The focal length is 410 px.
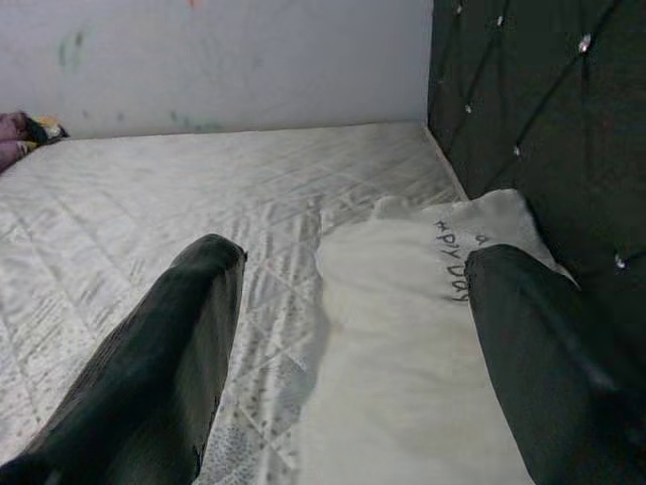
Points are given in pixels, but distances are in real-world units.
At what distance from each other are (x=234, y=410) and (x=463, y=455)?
0.300 m

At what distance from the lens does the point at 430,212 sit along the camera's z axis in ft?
1.827

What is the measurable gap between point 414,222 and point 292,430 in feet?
0.962

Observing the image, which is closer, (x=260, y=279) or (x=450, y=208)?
(x=450, y=208)

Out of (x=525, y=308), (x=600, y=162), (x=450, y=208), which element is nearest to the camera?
(x=525, y=308)

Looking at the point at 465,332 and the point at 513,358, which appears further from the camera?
the point at 465,332

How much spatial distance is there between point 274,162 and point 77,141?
742 millimetres

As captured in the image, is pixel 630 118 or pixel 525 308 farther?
pixel 630 118

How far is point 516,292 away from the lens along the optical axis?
0.080m

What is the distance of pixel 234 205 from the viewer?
0.938 m

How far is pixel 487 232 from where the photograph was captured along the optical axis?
497mm

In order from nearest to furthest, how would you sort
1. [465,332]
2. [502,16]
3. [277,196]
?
[465,332]
[502,16]
[277,196]

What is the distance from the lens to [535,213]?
585 mm

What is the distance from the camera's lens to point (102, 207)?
38.54 inches

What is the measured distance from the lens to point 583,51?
0.460 m

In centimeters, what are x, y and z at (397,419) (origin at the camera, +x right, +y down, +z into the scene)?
(5.8, 14.1, 31.7)

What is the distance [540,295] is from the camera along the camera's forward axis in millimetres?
75

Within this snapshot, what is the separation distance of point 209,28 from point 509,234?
1.099 meters

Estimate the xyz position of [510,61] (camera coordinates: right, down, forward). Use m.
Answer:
(0.296, -0.277, 0.647)

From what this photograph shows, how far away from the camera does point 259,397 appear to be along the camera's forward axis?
52.2 cm

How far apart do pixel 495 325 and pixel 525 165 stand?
0.599 meters

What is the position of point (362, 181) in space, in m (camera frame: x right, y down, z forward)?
(0.097, -0.133, 0.990)

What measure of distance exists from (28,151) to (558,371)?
5.290 feet
